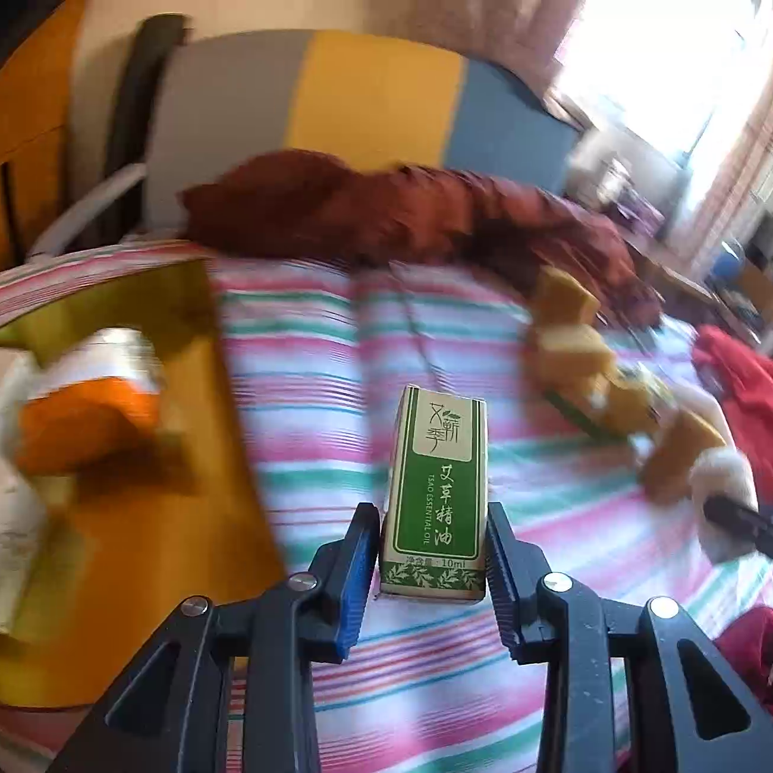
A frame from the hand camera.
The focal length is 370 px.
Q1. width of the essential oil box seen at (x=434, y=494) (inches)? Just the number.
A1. 1.2

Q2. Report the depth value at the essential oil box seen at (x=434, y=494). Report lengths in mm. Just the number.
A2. 108

